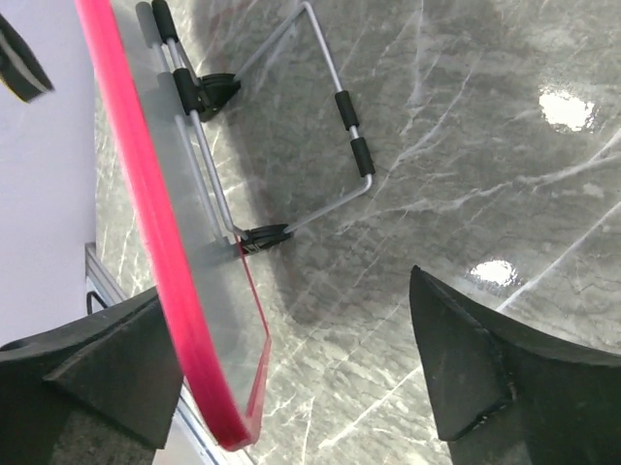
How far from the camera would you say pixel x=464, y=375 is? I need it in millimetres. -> About 93mm.
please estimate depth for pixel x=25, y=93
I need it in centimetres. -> Estimated at 21.1cm.
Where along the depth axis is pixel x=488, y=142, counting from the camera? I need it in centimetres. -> Close to 20.7cm.
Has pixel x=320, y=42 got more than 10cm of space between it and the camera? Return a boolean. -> true
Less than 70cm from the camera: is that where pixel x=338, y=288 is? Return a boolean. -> true
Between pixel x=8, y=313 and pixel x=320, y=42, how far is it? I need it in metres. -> I'd say 0.789m.
